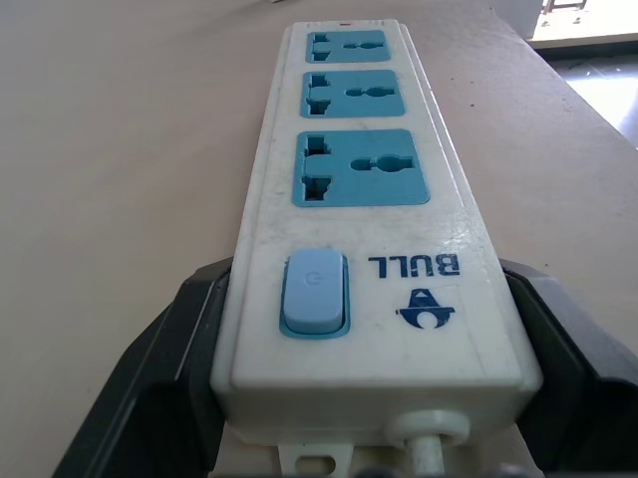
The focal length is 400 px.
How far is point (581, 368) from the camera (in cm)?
5.8
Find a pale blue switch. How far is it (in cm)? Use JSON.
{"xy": [313, 286], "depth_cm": 7.4}
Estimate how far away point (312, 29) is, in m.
0.173
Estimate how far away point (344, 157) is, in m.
0.104
